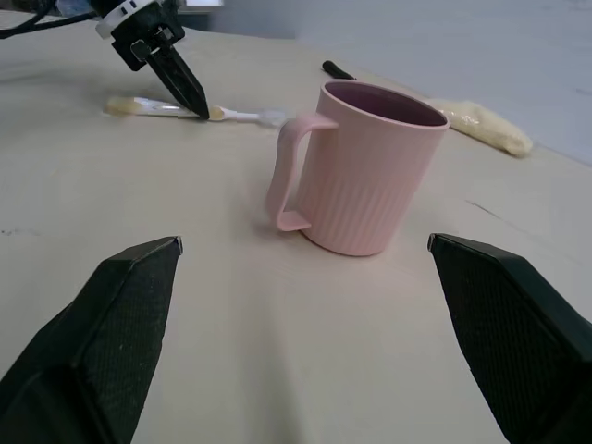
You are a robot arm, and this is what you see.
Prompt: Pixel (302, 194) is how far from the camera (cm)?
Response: 24.0 centimetres.

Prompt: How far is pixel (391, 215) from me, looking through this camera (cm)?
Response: 22.9 centimetres.

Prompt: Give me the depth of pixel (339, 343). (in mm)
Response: 184 millimetres.

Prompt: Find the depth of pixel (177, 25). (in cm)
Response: 32.7 centimetres.

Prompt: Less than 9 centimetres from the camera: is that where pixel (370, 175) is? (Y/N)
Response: N.

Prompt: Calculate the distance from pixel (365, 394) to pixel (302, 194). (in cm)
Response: 12.5 centimetres.

